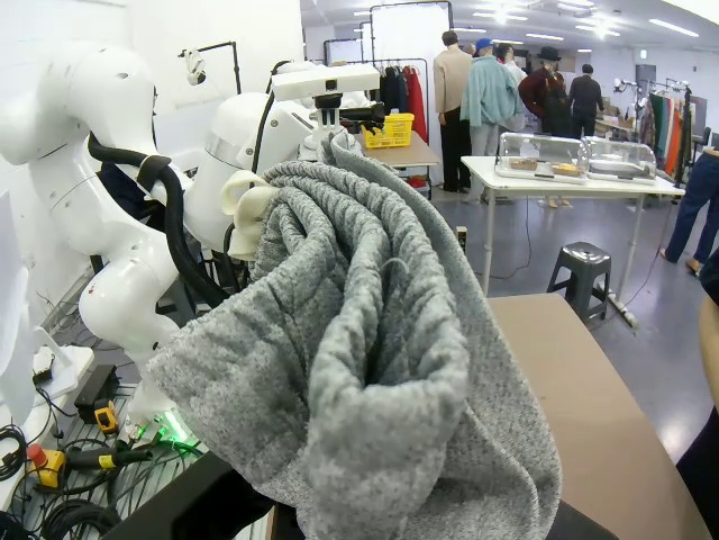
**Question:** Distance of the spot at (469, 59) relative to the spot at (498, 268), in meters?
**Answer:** 2.165

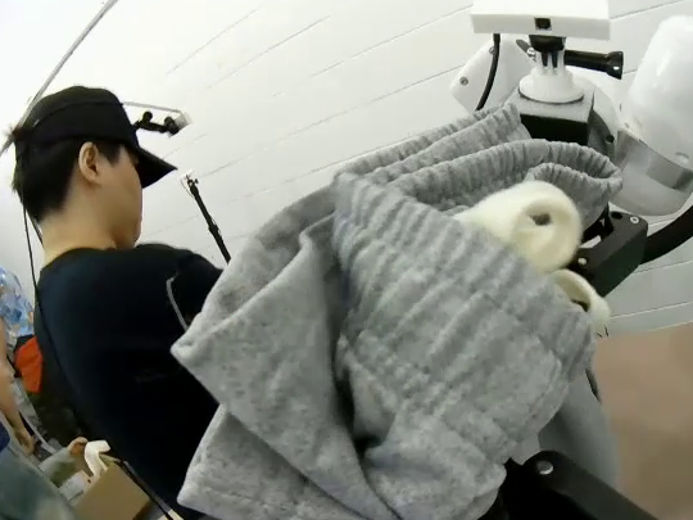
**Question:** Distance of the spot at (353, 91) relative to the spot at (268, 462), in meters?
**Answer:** 1.860

